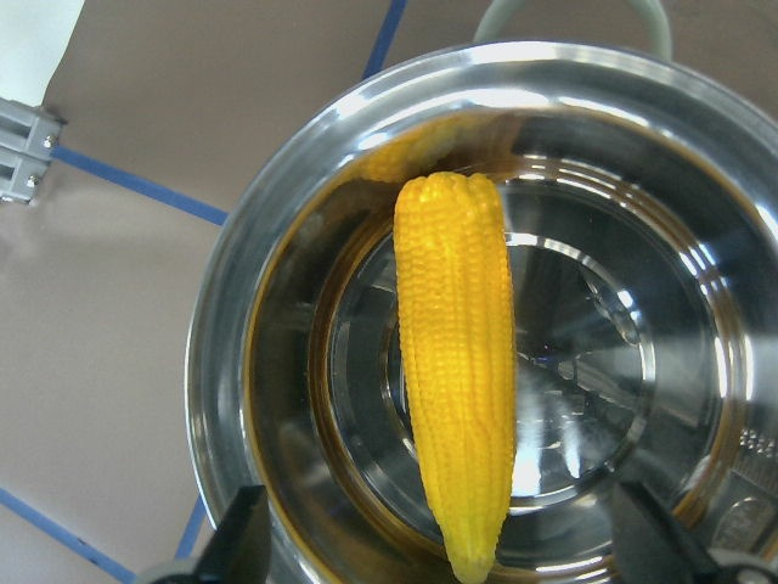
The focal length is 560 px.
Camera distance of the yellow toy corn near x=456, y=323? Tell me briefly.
Somewhere near 0.235 m.
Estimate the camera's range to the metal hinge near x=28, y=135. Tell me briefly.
Maybe 0.389 m.
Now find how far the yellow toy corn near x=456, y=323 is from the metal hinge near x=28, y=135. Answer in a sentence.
My estimate is 0.342 m.
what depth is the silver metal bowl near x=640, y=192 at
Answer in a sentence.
The depth is 0.241 m.
